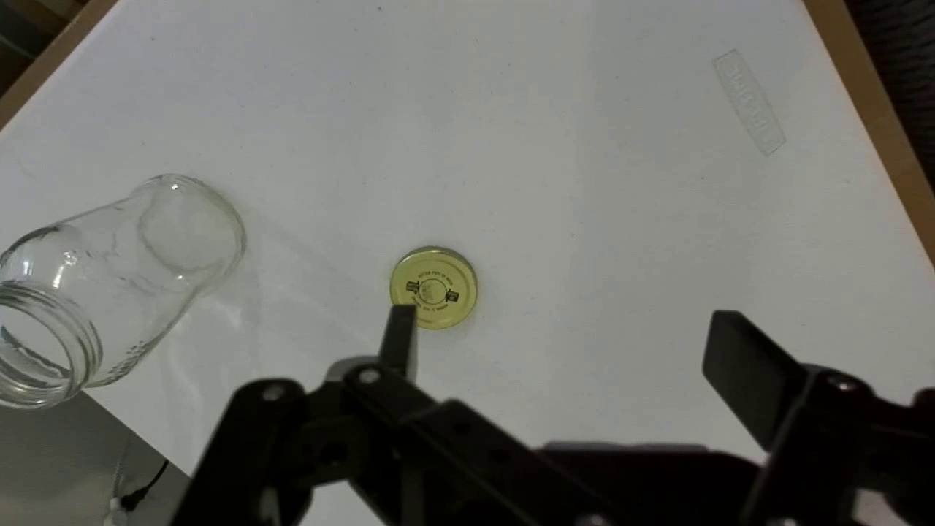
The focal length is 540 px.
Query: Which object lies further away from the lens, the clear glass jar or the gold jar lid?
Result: The gold jar lid
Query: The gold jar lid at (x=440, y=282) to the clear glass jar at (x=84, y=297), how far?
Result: 21.9 centimetres
